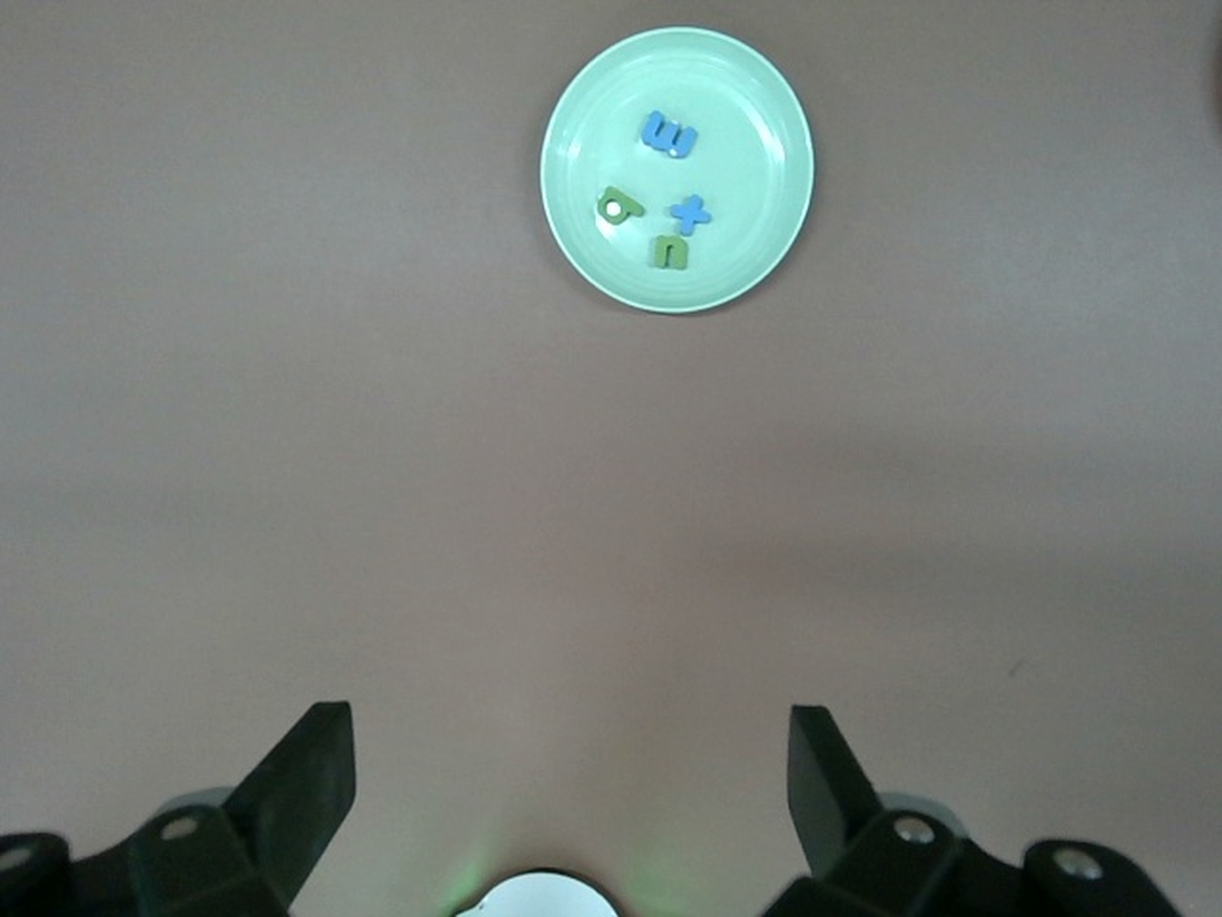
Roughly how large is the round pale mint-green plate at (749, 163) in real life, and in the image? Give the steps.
Physical size ≈ 20.0 cm
Edge pixels: (577, 269), (776, 69)
Apparent size = √((776 - 577)² + (269 - 69)²) = 282 px
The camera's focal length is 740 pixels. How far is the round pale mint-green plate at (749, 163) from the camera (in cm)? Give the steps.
Distance from the camera = focal length × physical size / apparent size = 740 × 20.0 / 282 = 52.5 cm
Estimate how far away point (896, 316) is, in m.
0.577
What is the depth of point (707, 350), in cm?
59.0
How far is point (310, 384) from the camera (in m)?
0.612
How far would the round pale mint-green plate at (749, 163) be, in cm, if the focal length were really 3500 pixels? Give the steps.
Distance from the camera = focal length × physical size / apparent size = 3500 × 20.0 / 282 = 248.2 cm
